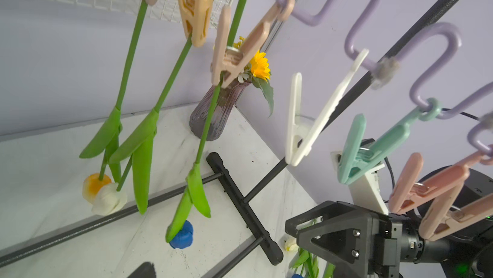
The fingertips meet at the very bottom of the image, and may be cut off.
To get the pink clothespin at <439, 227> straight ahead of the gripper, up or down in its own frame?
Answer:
Down.
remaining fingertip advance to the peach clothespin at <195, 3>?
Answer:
~9.6 centimetres.
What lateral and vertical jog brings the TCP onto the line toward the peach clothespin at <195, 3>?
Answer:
Left 3.3 centimetres, up 11.2 centimetres.
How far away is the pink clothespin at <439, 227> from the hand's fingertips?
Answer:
~22.8 centimetres.
